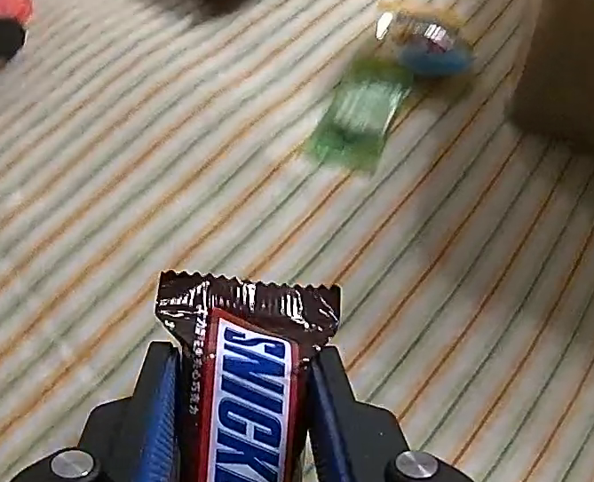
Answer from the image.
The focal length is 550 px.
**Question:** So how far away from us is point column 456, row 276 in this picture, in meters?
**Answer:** 0.153 meters

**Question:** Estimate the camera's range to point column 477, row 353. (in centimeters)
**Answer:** 14.2 centimeters

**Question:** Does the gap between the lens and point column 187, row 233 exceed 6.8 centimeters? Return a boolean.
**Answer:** True

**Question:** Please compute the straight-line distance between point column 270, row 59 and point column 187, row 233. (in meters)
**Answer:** 0.079 meters

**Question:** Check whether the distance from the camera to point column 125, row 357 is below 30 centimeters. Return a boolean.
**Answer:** True

